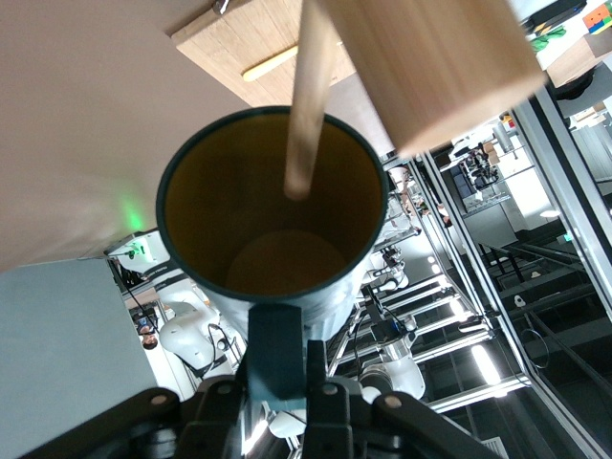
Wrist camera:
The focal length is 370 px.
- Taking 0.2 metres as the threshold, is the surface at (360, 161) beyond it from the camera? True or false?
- false
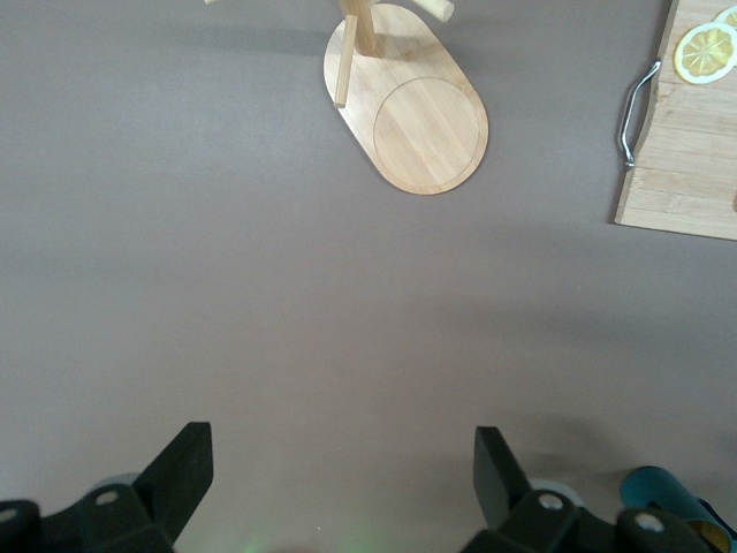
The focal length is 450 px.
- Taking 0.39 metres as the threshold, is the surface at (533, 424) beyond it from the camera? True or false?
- true
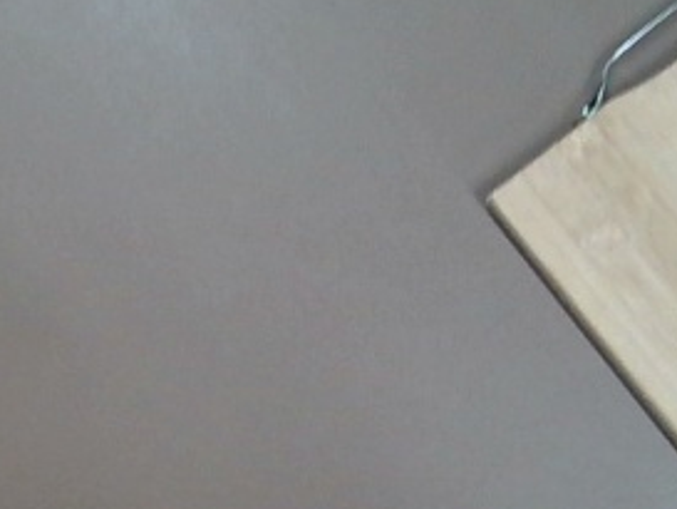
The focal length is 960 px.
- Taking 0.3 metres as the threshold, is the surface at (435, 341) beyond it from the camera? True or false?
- true
